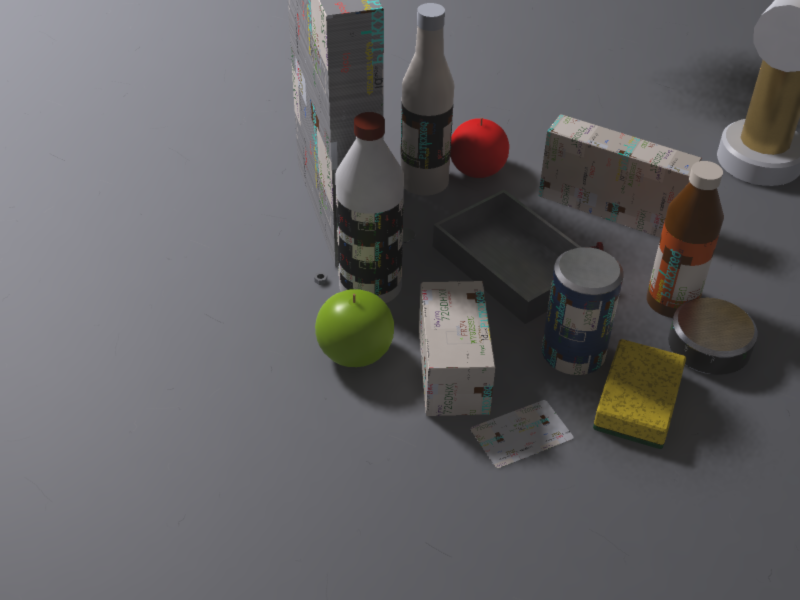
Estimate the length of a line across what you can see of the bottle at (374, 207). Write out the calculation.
Actual span ≈ 6.7 cm
Endpoints: (336, 207), (402, 207)
Span in the image = 402 - 336 = 66 px
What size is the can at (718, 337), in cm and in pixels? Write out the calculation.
Actual span ≈ 8.2 cm
Endpoints: (672, 322), (752, 349)
Span in the image = √((752 - 672)² + (349 - 322)²) = 84 px
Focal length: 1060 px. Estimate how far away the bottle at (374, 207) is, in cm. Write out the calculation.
Distance = focal length × actual span / span in the image = 1060 × 6.7 / 66 = 107.6 cm
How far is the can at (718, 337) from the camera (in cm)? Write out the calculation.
Distance = focal length × actual span / span in the image = 1060 × 8.2 / 84 = 103.5 cm
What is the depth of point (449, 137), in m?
1.244
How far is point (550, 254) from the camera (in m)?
1.204
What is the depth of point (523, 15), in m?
1.600
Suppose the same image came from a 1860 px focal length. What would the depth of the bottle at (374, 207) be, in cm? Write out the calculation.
Distance = focal length × actual span / span in the image = 1860 × 6.7 / 66 = 188.8 cm
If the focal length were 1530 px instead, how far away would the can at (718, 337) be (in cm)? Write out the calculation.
Distance = focal length × actual span / span in the image = 1530 × 8.2 / 84 = 149.4 cm
